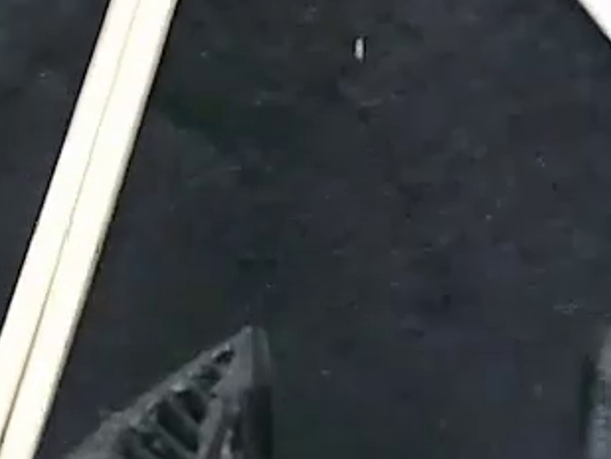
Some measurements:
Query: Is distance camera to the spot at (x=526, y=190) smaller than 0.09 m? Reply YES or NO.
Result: NO
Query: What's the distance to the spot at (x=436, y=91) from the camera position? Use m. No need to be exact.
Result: Around 0.19 m.
